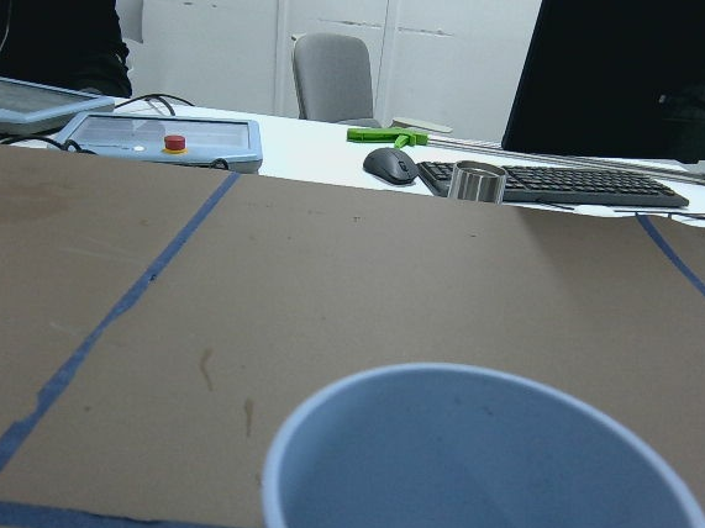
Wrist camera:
[request] Estimate how far from the lens the surface at 525,284 is.
[reply] It's roughly 0.416 meters from the lens.
[request] From where the camera stands, is the surface at 380,6 or the surface at 241,362 closer?
[reply] It's the surface at 241,362.
[request] What's the depth to the surface at 341,121?
[reply] I'd estimate 1.704 meters.
[request] Of the surface at 272,5 and the surface at 91,416, which has the smaller depth?
[reply] That would be the surface at 91,416.
